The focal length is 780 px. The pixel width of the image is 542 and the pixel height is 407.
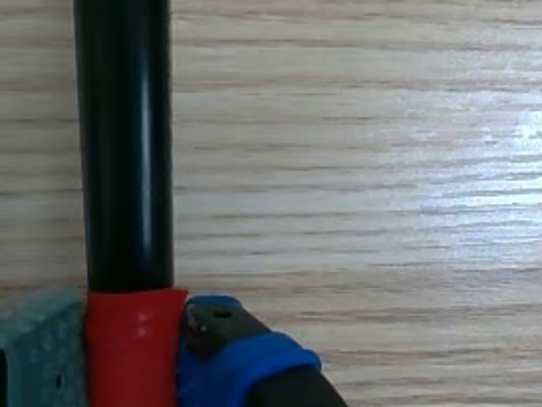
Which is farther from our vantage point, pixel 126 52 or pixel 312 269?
pixel 312 269

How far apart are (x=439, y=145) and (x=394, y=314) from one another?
0.104 feet

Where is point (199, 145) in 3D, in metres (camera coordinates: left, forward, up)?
(0.011, 0.122, 0.009)

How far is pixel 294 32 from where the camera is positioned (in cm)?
11.9

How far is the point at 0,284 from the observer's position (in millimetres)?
122

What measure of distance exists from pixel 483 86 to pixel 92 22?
6.6 cm

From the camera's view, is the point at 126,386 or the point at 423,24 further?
the point at 423,24

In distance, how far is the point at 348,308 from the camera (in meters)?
0.139

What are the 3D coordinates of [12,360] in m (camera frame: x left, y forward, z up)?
(0.030, 0.087, -0.018)

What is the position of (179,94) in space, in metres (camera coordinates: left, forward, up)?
(0.014, 0.118, 0.016)

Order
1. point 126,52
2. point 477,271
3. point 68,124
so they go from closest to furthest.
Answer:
point 126,52 < point 68,124 < point 477,271

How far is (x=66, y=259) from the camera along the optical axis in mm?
123

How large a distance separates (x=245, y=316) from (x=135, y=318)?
0.015 m

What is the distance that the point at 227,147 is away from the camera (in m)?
0.123

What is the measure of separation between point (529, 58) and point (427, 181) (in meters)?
0.024

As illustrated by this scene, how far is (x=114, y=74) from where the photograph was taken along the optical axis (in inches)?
3.66

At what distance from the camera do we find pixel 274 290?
13.5 centimetres

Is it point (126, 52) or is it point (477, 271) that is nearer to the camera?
point (126, 52)

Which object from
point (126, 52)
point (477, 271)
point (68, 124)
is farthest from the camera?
point (477, 271)

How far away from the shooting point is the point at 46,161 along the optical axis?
11.7 centimetres

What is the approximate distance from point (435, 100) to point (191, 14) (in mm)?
41

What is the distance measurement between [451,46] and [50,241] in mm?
69

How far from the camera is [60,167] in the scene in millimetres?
118
